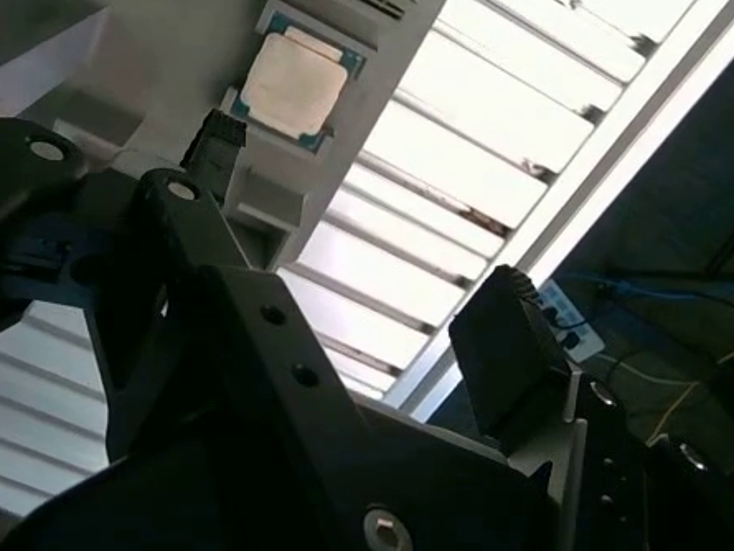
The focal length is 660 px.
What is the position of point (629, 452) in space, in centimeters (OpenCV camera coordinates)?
(4.1, 2.8, 10.7)

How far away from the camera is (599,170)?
0.358m

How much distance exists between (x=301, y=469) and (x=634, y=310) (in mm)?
1422

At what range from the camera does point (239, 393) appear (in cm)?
7.7

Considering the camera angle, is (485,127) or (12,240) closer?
(12,240)

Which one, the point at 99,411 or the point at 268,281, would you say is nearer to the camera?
the point at 268,281

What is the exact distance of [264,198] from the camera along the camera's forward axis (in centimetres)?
32.8

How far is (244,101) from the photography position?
0.311 meters

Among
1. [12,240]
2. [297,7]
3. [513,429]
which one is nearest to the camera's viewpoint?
[12,240]

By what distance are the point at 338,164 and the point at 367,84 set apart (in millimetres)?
45

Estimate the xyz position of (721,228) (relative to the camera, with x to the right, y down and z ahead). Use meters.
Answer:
(0.683, -0.092, 1.298)

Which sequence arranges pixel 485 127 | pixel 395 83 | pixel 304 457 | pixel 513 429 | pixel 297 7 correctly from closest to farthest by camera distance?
pixel 304 457, pixel 513 429, pixel 297 7, pixel 395 83, pixel 485 127

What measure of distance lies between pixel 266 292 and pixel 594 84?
0.970ft

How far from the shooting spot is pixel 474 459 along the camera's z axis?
0.315 feet

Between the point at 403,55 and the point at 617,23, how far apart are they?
106 mm

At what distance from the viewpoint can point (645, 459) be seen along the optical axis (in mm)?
115

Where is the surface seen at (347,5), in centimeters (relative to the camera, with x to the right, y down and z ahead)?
(-0.9, -12.7, 30.1)

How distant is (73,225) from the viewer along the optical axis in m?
0.095

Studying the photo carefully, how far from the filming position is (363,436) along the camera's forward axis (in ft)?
0.244

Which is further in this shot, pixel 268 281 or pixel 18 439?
pixel 18 439

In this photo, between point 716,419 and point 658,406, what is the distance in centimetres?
14.0

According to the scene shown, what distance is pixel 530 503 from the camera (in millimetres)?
93

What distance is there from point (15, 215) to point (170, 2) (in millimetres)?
248
